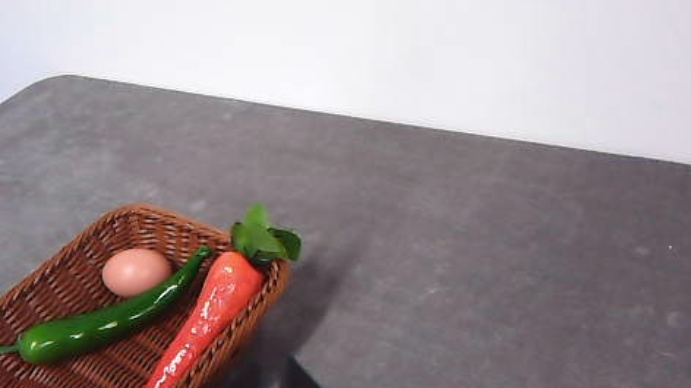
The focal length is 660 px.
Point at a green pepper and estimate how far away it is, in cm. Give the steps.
Location: (54, 340)
Opposite edges: (24, 357), (196, 276)
Size in the image = sqrt((196 - 24)^2 + (357 - 276)^2) = 190 px
True size: about 14.0 cm
Distance from the camera = focal length * true size / size in the image = 660 * 14.0 / 190 = 48.6 cm
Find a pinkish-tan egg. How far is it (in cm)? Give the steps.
Location: (132, 273)
Opposite edges: (105, 284), (163, 255)
Size in the image = sqrt((163 - 105)^2 + (284 - 255)^2) = 65 px
True size: about 5.2 cm
Distance from the camera = focal length * true size / size in the image = 660 * 5.2 / 65 = 52.8 cm
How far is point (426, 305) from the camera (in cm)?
52.5
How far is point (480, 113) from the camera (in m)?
0.69
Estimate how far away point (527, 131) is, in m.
0.68
